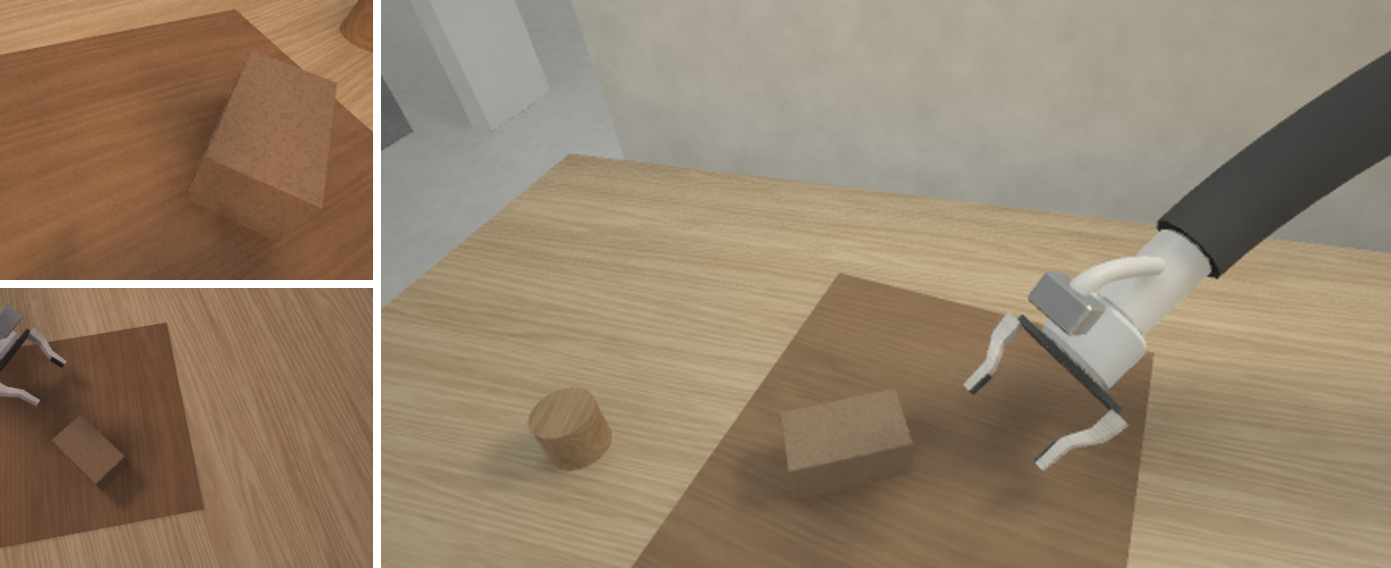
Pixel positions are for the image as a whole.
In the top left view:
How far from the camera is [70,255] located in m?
0.139

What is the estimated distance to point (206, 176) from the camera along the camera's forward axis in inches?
6.06

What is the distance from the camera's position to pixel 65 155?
0.570ft

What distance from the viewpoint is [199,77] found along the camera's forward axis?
0.246m

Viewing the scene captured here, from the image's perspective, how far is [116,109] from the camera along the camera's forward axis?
0.674ft

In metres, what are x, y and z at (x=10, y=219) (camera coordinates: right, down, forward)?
(-0.086, 0.039, 0.143)

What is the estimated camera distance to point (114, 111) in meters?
0.204

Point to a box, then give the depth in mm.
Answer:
[269,148], 157 mm

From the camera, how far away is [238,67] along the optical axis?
26.5cm

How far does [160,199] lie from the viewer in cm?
17.1
